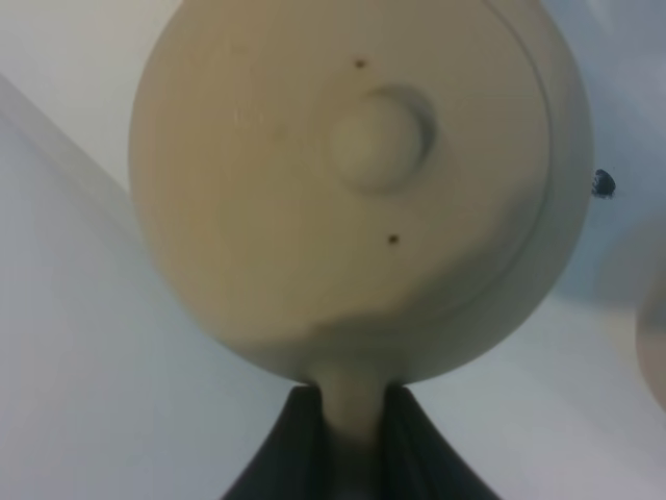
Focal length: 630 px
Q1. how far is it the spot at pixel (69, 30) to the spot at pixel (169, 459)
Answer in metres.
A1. ~0.256 m

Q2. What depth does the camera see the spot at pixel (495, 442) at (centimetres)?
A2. ~34.6 cm

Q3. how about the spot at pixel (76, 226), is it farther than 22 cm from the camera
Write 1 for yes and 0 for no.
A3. 1

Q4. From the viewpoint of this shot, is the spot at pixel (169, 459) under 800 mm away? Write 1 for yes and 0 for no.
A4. 1

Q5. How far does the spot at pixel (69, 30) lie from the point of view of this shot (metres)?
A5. ~0.336 m

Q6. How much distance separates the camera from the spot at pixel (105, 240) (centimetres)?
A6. ~42.4 cm

